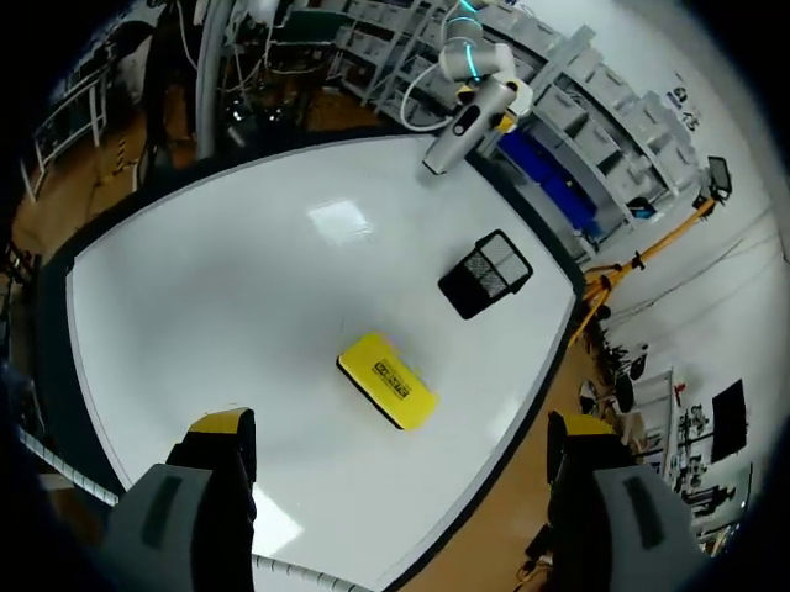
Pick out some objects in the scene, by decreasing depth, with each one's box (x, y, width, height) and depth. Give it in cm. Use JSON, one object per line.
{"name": "black mesh pen holder", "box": [438, 229, 95, 90], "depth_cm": 29.2}
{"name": "yellow whiteboard eraser", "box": [337, 333, 101, 96], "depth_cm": 26.0}

